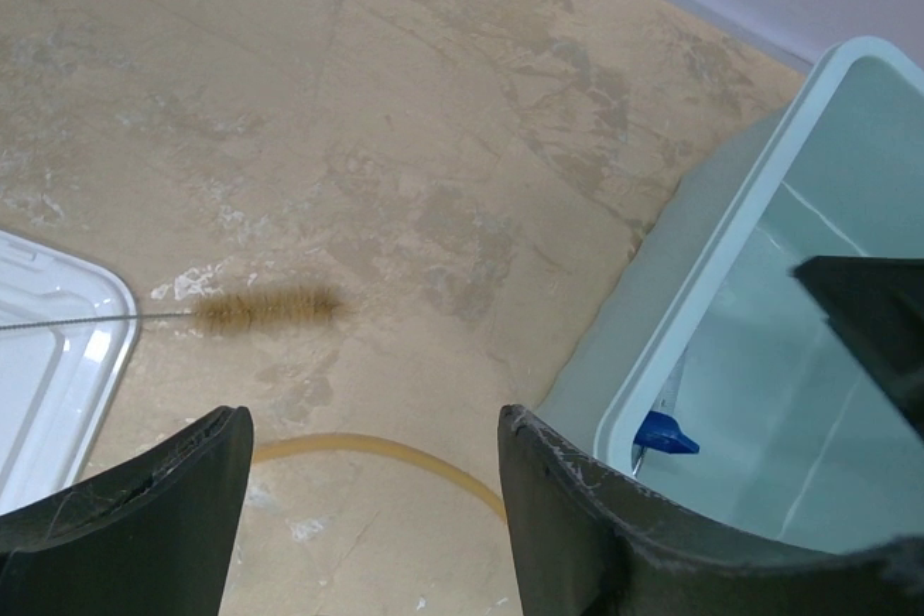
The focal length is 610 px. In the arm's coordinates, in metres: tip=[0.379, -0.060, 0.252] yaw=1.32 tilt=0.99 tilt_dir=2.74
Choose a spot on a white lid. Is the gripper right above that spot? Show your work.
White lid: pixel (6, 399)
Going straight down, the gripper lands at: (305, 411)
Error right in the picture ≈ -0.164 m
Error up in the picture ≈ 0.006 m
Picture right, in the arm's axes = (cos(yaw), sin(yaw)) = (cos(1.32), sin(1.32)) = (0.248, 0.969)
Picture up, in the arm's axes = (-sin(yaw), cos(yaw)) = (-0.969, 0.248)
Move = error right × picture right + error up × picture up = -0.164 × (0.248, 0.969) + 0.006 × (-0.969, 0.248) = (-0.046, -0.157) m
New position = tip + move = (0.379, -0.060) + (-0.046, -0.157) = (0.333, -0.217) m
Distance to move = √((-0.046)² + (-0.157)²) = 0.164 m
Lined up (within 0.02 m)? 0.164 ≥ 0.02, so no
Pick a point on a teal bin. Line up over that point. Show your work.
Teal bin: pixel (859, 175)
Going straight down, the gripper lands at: (305, 411)
Error right in the picture ≈ 0.340 m
Error up in the picture ≈ 0.149 m
Picture right, in the arm's axes = (cos(yaw), sin(yaw)) = (cos(1.32), sin(1.32)) = (0.248, 0.969)
Picture up, in the arm's axes = (-sin(yaw), cos(yaw)) = (-0.969, 0.248)
Move = error right × picture right + error up × picture up = 0.340 × (0.248, 0.969) + 0.149 × (-0.969, 0.248) = (-0.060, 0.366) m
New position = tip + move = (0.379, -0.060) + (-0.060, 0.366) = (0.319, 0.306) m
Distance to move = √((-0.060)² + 0.366²) = 0.371 m
Lined up before the move (within 0.02 m)? 0.371 ≥ 0.02, so no
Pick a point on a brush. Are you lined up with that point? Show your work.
Brush: pixel (284, 304)
Going straight down, the gripper lands at: (305, 411)
Error right in the picture ≈ -0.015 m
Error up in the picture ≈ 0.065 m
Picture right, in the arm's axes = (cos(yaw), sin(yaw)) = (cos(1.32), sin(1.32)) = (0.248, 0.969)
Picture up, in the arm's axes = (-sin(yaw), cos(yaw)) = (-0.969, 0.248)
Move = error right × picture right + error up × picture up = -0.015 × (0.248, 0.969) + 0.065 × (-0.969, 0.248) = (-0.067, 0.002) m
New position = tip + move = (0.379, -0.060) + (-0.067, 0.002) = (0.312, -0.058) m
Distance to move = √((-0.067)² + 0.002²) = 0.067 m
Lined up (within 0.02 m)? 0.067 ≥ 0.02, so no
